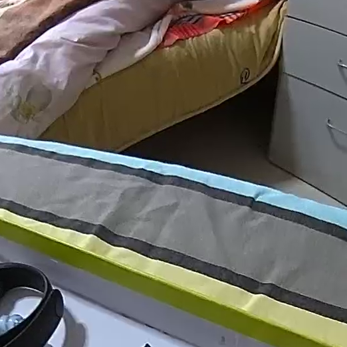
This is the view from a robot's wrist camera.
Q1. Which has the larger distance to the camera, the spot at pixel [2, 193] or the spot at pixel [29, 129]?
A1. The spot at pixel [29, 129].

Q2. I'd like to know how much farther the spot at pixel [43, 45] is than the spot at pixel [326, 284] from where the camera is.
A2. 0.391 m.

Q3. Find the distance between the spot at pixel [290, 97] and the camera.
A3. 0.934 m.

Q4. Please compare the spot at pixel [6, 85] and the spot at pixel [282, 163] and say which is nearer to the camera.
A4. The spot at pixel [6, 85].

